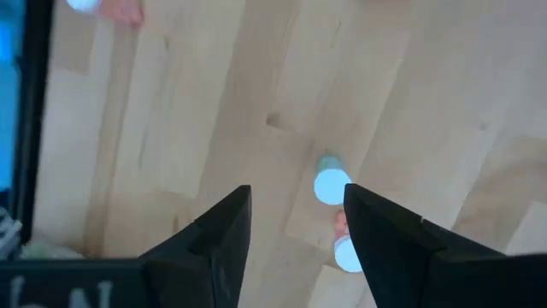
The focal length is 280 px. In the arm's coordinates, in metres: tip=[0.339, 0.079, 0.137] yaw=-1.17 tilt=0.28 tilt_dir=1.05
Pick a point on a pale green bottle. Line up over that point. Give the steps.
Pale green bottle: pixel (330, 183)
Going straight down, the gripper lands at: (313, 151)
Offset right in the picture: about 0.014 m
Offset up in the picture: about -0.016 m
Picture right, in the arm's axes = (cos(yaw), sin(yaw)) = (cos(-1.17), sin(-1.17)) = (0.390, -0.921)
Picture up, in the arm's axes = (-sin(yaw), cos(yaw)) = (0.921, 0.390)
Move = offset right * picture right + offset up * picture up = 0.014 * (0.390, -0.921) + (-0.016) * (0.921, 0.390) = (-0.009, -0.019) m
New position = tip + move = (0.339, 0.079) + (-0.009, -0.019) = (0.330, 0.060) m
Length of the move = sqrt((-0.009)^2 + (-0.019)^2) = 0.021 m
Lined up before the move (within 0.02 m)? 0.021 >= 0.02, so no
